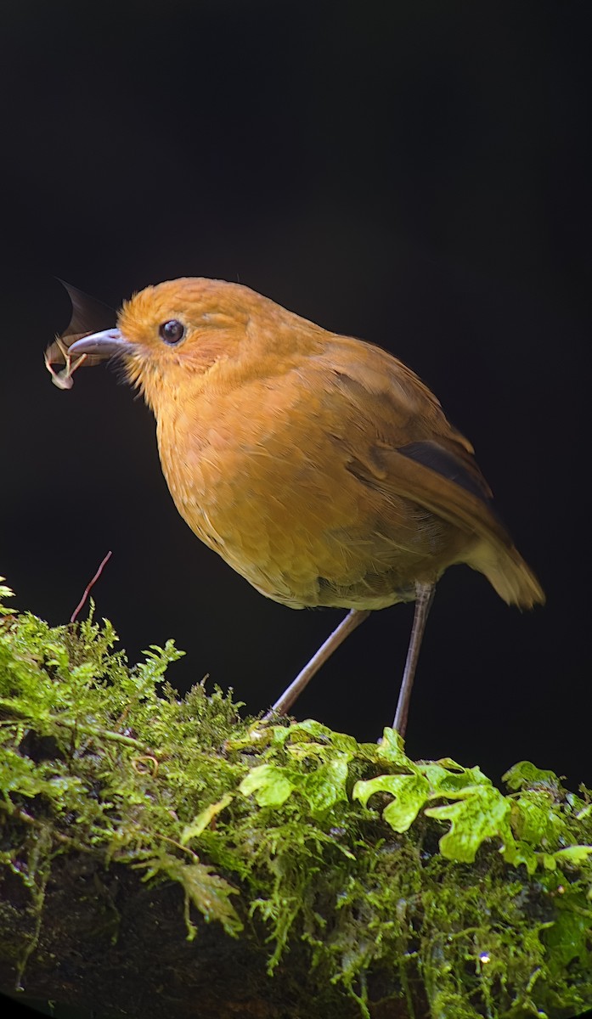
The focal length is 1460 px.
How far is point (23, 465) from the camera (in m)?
0.449
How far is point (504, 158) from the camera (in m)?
0.389
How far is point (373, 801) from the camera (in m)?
0.326
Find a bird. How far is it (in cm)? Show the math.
Position in the image: (302, 457)
Endpoints: (70, 289), (531, 607)
Size in the image = √((531 - 70)² + (607 - 289)²) = 560 px
Physical size ≈ 15.2 cm
Depth = focal length · physical size / size in the image = 1460 · 15.2 / 560 = 39.6 cm
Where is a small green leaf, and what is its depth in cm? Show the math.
Position in the image: (473, 821)
Endpoints: (440, 849), (504, 796)
Size in the image = √((504 - 440)² + (849 - 796)²) = 83 px
Physical size ≈ 1.8 cm
Depth = focal length · physical size / size in the image = 1460 · 1.8 / 83 = 31.7 cm
